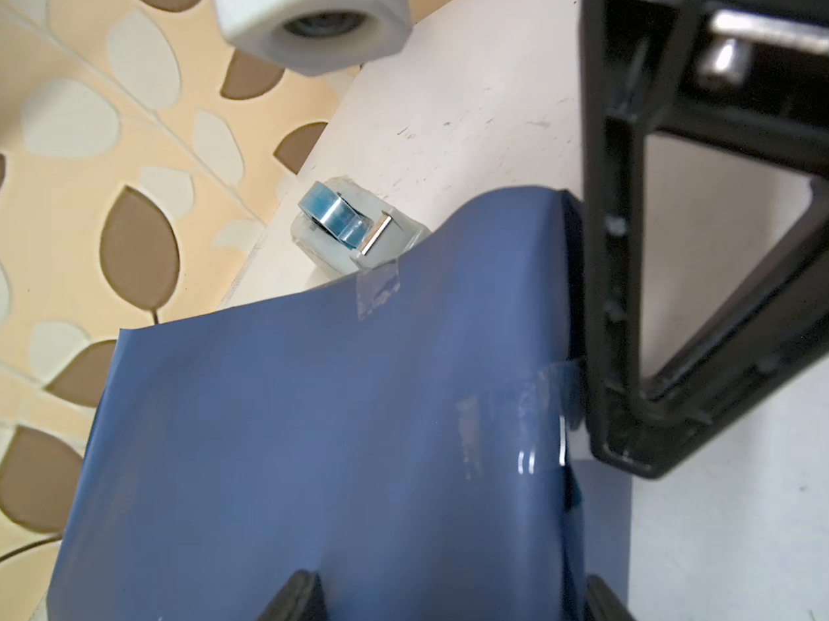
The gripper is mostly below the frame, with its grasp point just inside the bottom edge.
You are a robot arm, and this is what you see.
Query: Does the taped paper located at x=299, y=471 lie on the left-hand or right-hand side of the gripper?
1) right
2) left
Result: 2
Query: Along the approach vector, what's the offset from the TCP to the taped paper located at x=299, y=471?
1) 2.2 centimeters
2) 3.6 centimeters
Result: 2
